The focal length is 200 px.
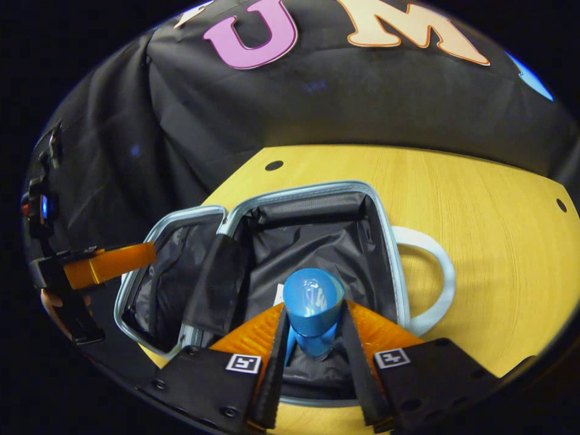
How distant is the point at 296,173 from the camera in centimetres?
48.2

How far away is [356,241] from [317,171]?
25.1 centimetres

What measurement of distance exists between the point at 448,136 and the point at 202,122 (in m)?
0.786

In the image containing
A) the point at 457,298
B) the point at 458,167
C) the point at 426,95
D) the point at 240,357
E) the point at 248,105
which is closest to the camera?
the point at 240,357

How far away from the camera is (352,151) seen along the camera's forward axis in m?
0.489

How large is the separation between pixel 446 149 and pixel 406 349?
22.00 inches

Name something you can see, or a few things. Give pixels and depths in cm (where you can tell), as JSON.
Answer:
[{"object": "blue bottle", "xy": [312, 310], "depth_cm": 9.2}, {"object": "counter", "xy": [498, 242]}]

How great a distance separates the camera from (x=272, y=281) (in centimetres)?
27.7

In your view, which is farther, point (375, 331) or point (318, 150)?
point (318, 150)

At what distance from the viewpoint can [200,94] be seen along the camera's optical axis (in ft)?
1.540

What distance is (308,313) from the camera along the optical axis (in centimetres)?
9.2

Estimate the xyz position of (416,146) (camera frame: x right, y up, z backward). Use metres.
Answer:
(0.337, 0.225, -0.413)

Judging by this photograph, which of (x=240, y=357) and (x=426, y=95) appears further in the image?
(x=426, y=95)

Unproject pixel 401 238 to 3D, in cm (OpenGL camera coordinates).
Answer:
(14.8, -3.2, -22.7)

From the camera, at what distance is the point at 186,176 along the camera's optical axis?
779mm

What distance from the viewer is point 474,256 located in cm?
19.1

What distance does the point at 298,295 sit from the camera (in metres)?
0.102

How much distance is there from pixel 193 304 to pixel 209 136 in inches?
26.04
